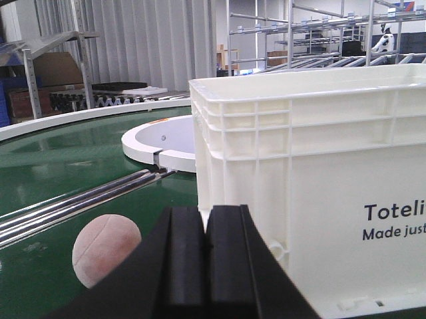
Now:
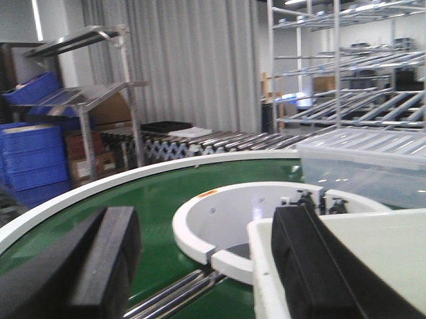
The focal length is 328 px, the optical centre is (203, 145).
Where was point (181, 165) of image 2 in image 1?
[133, 108]
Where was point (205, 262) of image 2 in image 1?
[152, 162]
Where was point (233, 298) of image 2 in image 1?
[178, 183]
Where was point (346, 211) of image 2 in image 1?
hidden
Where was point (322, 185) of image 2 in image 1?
hidden
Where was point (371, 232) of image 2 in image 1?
[303, 91]
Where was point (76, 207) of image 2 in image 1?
[19, 137]
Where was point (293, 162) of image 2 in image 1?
hidden
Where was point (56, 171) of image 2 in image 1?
out of view
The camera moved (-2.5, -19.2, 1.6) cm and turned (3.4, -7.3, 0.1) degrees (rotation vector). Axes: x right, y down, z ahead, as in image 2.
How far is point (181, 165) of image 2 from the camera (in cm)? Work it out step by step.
Match in image 1: (133, 108)
Lens distortion: small
With the camera's turn undone = (133, 108) rotated by (-3.4, 7.3, -0.1) degrees = (176, 128)
Disparity in y = 128 - 165 = -37 px
Pixels from centre = 128 - 145 = -17 px
Depth = (focal length × move down - pixels from centre × move ahead) / disparity = (328 × (-19.2) - (-17) × 1.6) / (-37) = (-6297.6 - (-27.2)) / (-37) = -6270.4 / (-37) = 169.5 cm
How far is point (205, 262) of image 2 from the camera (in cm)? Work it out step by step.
Match in image 1: (152, 162)
Lens distortion: small
With the camera's turn undone = (152, 162) rotated by (-3.4, 7.3, -0.1) degrees = (194, 181)
Disparity in y = 181 - 262 = -81 px
Pixels from centre = 181 - 145 = 36 px
Depth = (focal length × move down - pixels from centre × move ahead) / disparity = (328 × (-19.2) - 36 × 1.6) / (-81) = (-6297.6 - 57.6) / (-81) = -6355.2 / (-81) = 78.5 cm
